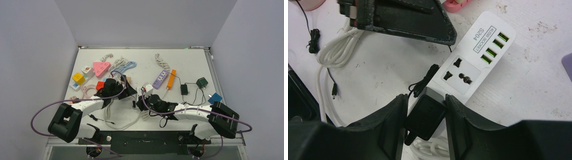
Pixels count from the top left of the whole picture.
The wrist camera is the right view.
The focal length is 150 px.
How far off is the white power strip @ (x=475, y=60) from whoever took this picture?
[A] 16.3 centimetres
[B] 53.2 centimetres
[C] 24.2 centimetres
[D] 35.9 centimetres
A
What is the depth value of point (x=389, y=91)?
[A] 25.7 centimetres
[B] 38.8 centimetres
A
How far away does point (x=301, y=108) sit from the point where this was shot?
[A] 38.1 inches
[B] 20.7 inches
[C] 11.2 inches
C
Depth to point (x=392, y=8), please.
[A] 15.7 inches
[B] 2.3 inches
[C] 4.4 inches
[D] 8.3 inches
C
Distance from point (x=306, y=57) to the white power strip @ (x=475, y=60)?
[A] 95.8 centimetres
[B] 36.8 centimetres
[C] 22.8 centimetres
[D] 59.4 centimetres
B
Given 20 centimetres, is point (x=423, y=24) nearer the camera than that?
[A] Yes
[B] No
A
